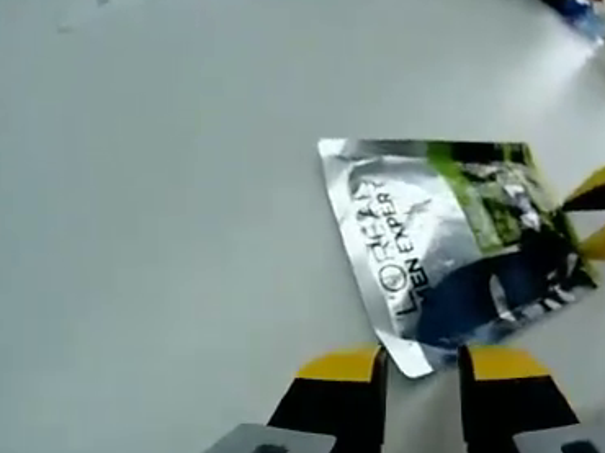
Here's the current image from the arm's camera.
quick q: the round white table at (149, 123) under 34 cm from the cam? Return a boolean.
true
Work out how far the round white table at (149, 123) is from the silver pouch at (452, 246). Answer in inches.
Just about 6.5 in.
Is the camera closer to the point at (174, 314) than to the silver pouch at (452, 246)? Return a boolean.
true
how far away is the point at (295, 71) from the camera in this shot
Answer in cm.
20.2 cm, roughly.
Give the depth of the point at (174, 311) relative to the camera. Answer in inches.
It's roughly 4.8 in from the lens.
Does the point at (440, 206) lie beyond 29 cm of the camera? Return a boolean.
false
